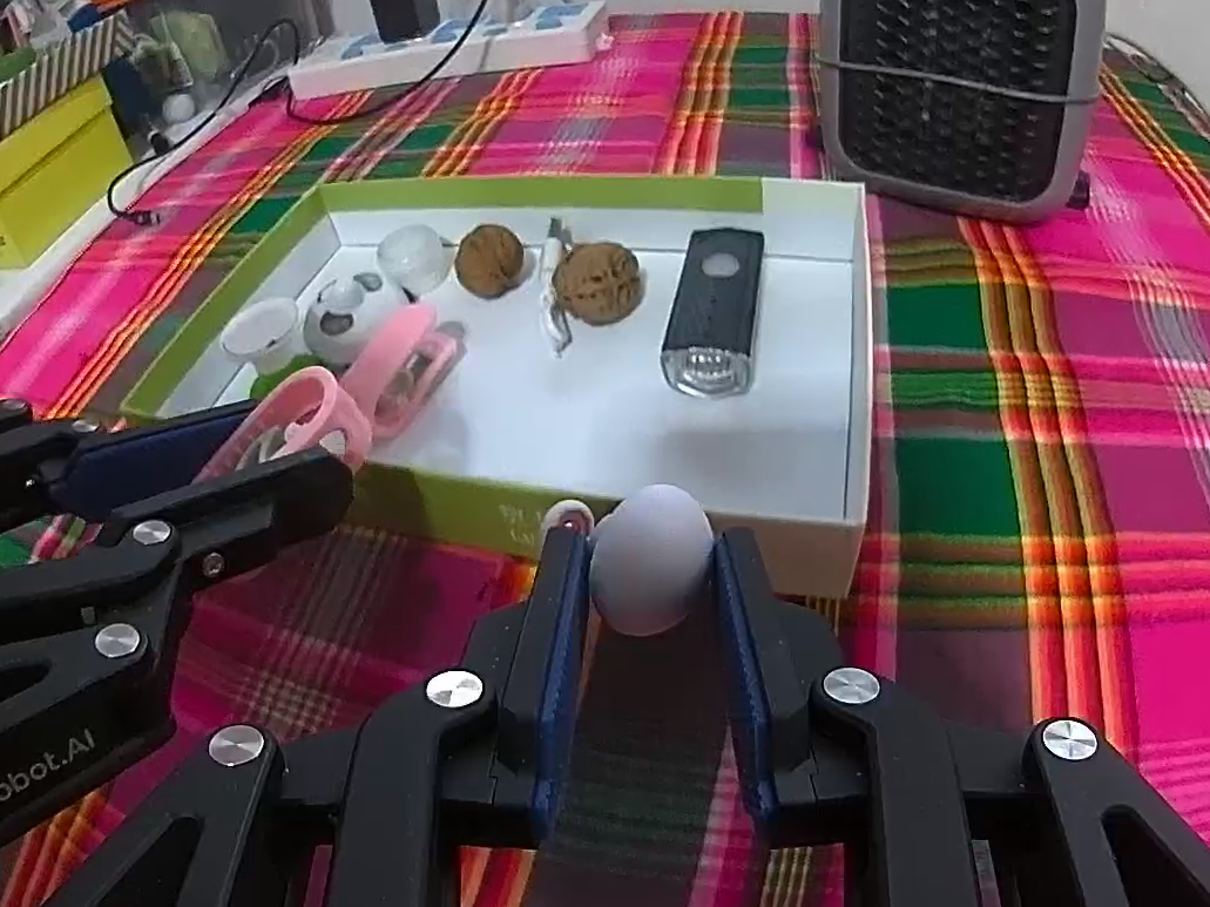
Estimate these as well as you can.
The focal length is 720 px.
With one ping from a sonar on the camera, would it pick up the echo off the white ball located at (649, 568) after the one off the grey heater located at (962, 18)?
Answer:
No.
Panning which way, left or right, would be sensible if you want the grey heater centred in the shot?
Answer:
Right.
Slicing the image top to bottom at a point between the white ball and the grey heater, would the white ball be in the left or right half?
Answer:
Left.
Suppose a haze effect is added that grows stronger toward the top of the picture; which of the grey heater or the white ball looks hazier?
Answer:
The grey heater.
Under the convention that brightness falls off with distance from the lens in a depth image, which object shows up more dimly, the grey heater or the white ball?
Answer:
The grey heater.
